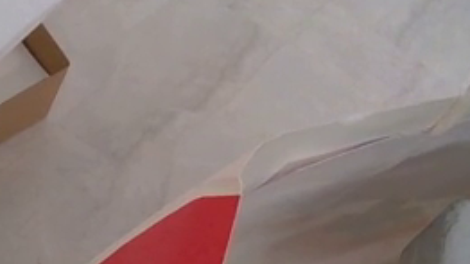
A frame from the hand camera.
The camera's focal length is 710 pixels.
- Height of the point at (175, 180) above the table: 0.00 m.
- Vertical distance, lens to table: 0.37 m.
